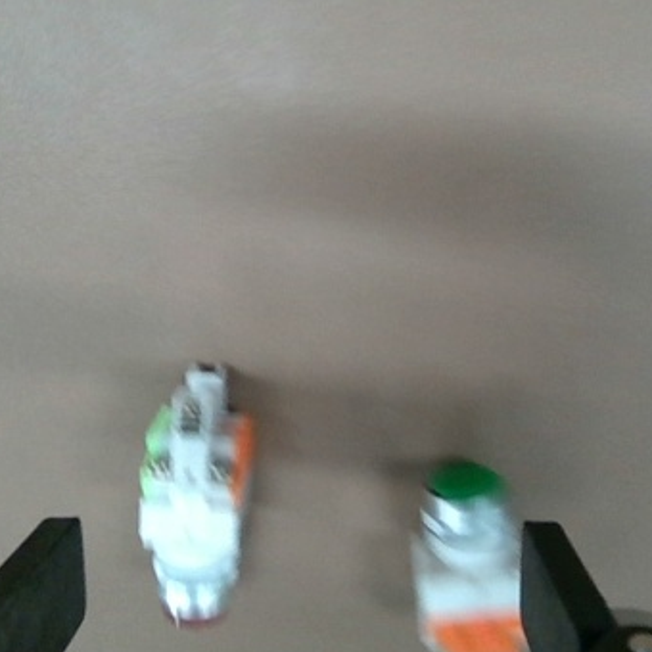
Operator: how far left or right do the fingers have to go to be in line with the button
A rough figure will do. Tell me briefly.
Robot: 2 inches to the right.
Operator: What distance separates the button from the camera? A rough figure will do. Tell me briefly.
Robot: I'd estimate 10 inches.
